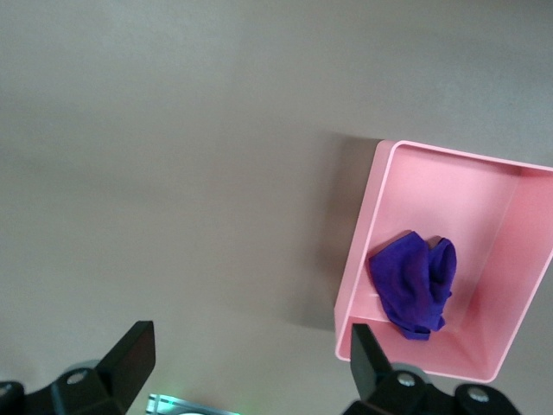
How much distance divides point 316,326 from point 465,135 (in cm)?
39.1

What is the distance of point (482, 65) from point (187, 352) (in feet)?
2.18

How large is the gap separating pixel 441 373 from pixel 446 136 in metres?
0.35

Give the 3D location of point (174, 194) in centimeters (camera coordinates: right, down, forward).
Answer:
(-16.2, -2.2, 52.2)

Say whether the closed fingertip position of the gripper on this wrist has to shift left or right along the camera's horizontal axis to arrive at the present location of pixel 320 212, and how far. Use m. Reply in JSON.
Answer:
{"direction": "right", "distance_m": 0.076}

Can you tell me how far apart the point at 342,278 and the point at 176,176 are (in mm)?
315

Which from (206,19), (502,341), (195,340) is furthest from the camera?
(195,340)

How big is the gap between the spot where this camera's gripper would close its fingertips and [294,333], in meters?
0.47

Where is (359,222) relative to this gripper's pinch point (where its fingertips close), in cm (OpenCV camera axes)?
(13.4, -3.9, 34.6)

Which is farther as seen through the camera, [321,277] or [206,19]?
[321,277]

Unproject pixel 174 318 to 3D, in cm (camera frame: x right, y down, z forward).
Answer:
(-18.7, 19.6, 59.5)

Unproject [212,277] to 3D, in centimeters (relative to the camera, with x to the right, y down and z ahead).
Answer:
(-11.3, 11.7, 56.7)

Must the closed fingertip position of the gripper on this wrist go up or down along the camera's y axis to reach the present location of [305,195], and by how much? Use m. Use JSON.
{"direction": "up", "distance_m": 0.080}

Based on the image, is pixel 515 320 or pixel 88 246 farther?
pixel 88 246

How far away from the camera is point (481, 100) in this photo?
46.6 cm

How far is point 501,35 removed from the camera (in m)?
0.44

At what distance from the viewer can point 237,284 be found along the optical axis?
0.57 m

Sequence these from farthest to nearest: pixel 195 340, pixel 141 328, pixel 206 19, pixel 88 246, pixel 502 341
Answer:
pixel 195 340
pixel 88 246
pixel 502 341
pixel 206 19
pixel 141 328

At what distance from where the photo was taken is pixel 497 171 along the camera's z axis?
0.50 meters

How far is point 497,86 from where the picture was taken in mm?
460

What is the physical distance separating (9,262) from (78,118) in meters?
0.29

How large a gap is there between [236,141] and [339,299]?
0.30 meters

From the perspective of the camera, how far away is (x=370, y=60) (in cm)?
45.5

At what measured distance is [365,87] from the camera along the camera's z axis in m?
0.47

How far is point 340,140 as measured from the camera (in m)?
0.49

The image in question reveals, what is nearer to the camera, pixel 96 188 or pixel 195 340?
pixel 96 188

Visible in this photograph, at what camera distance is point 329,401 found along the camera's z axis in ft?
2.11
